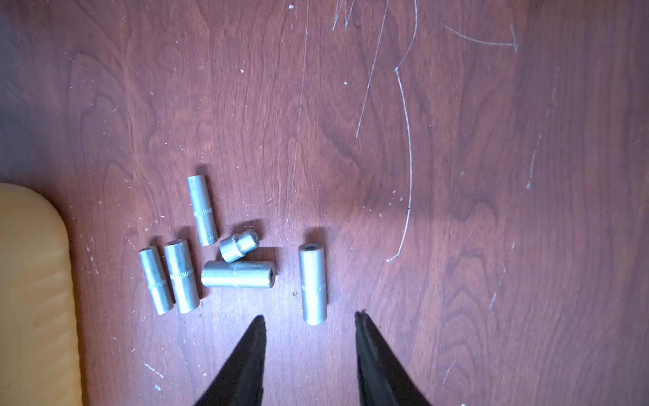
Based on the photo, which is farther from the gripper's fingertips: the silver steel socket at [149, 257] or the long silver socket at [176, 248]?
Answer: silver steel socket
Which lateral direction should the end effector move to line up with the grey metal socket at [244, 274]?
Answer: left
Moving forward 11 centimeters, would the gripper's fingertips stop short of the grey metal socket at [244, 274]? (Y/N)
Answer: N
